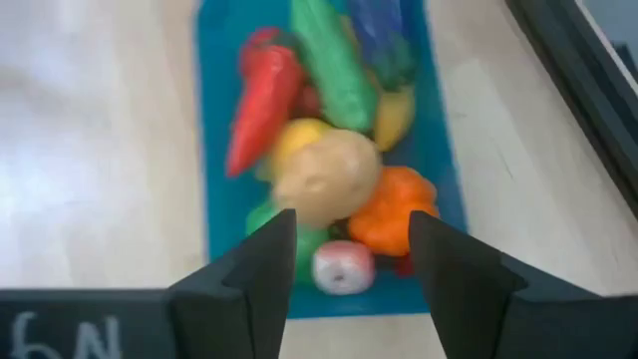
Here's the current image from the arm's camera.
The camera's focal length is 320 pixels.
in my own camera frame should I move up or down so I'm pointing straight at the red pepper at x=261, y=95 Up
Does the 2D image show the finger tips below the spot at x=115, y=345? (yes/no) No
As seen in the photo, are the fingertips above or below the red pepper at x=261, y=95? Below
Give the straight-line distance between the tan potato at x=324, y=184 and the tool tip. 2 inches
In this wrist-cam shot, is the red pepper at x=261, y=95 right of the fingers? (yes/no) No
